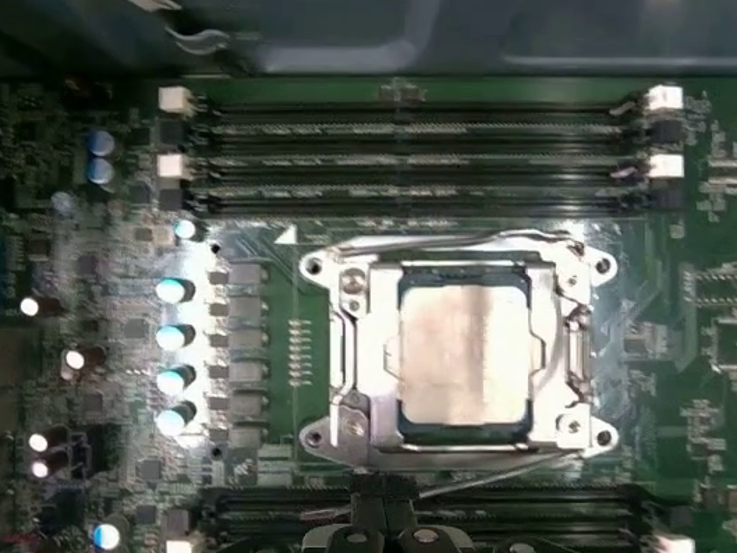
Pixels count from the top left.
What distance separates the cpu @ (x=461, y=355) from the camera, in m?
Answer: Roughly 0.175 m.
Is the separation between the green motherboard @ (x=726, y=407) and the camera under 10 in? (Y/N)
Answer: Y.
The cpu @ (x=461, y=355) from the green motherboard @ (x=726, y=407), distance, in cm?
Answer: They're about 9.3 cm apart.
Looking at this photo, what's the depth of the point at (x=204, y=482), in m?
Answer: It's roughly 0.179 m from the lens.
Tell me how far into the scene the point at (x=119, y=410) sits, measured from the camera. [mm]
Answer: Estimated at 178 mm.
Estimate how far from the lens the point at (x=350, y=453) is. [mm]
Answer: Close to 178 mm.
